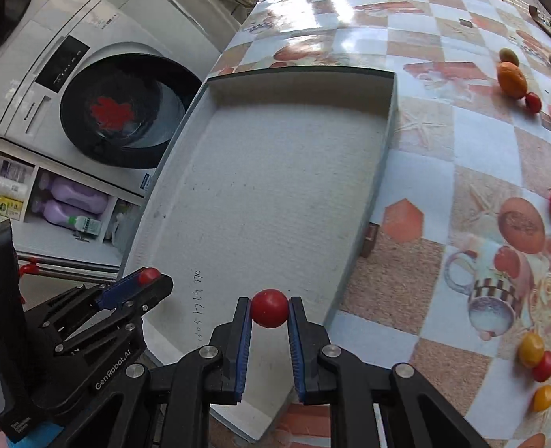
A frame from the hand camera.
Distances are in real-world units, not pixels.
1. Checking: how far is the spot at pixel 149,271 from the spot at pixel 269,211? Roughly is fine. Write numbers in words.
Eleven centimetres.
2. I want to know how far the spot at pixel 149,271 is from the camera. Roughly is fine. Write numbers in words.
Nineteen centimetres.
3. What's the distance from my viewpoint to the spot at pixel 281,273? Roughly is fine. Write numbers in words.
Eighteen centimetres.
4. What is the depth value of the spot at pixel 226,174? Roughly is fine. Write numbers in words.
Twenty-three centimetres.
